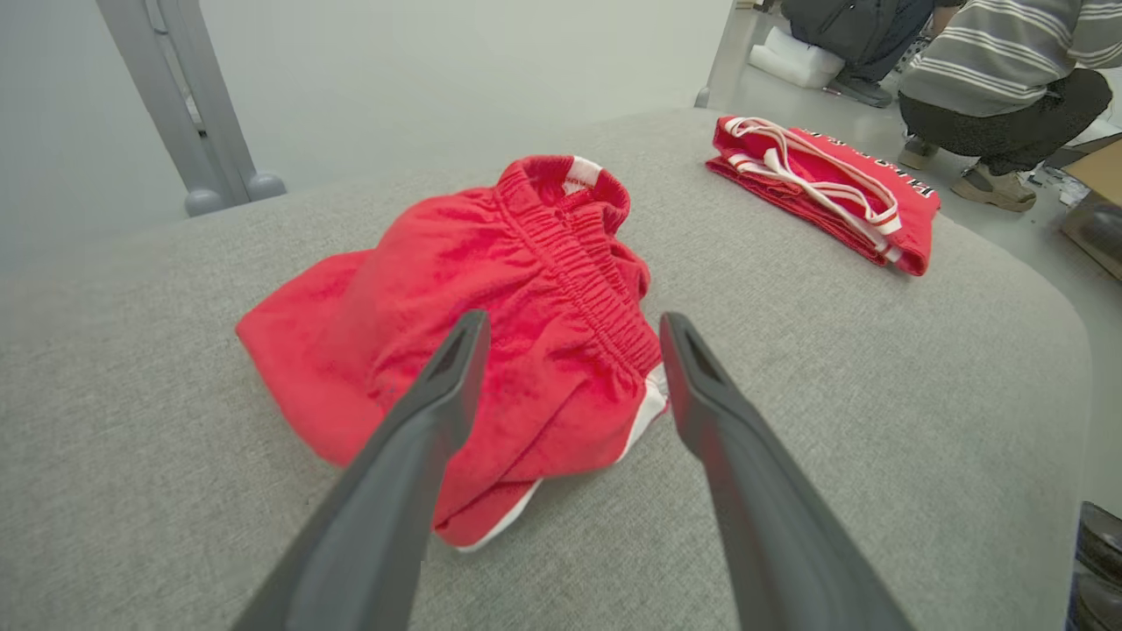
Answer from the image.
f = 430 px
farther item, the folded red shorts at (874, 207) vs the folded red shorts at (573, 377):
folded red shorts at (874, 207)
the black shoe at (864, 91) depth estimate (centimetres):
209.0
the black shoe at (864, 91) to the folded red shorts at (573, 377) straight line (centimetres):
270.7
